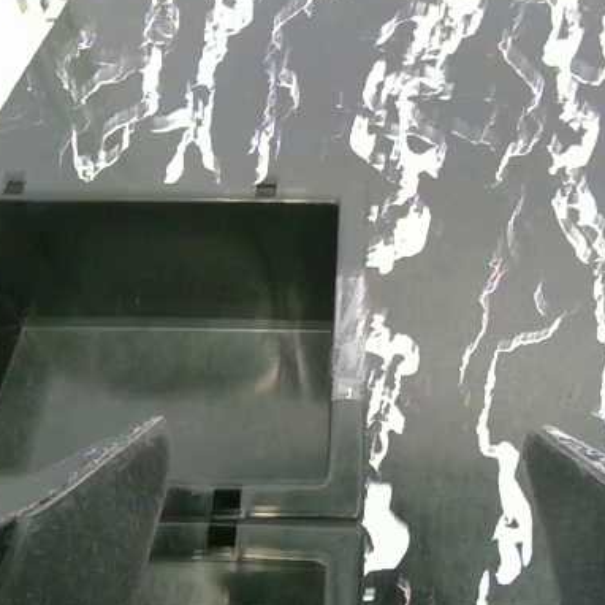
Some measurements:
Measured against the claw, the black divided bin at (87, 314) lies left.
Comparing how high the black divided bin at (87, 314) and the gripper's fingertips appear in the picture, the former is higher.
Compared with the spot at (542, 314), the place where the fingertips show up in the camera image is lower.
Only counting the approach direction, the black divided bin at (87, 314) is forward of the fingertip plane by 109 millimeters.
